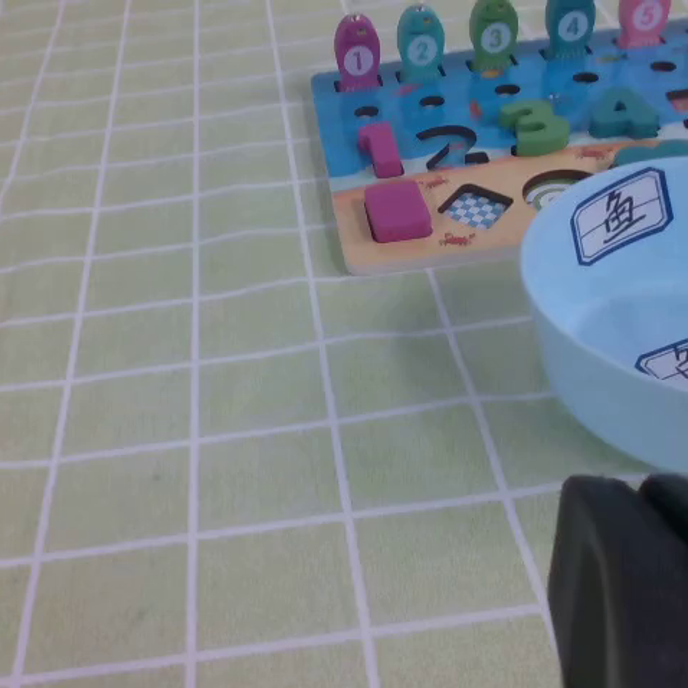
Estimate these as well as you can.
Q: To grasp the magenta block at (397, 209), what opening width is needed? (Unit: centimeters)
A: around 2.5 cm
Q: distance from the light blue bowl at (639, 259) to the board at (484, 193)? (Unit: centimeters)
A: around 8.4 cm
Q: Is the magenta block at (397, 209) nearer the camera than the light blue bowl at (639, 259), or is it the reverse?
A: the light blue bowl
Q: how far away is the board at (484, 193) from the camera in this shot
(Unit: centimeters)
A: around 38.1 cm
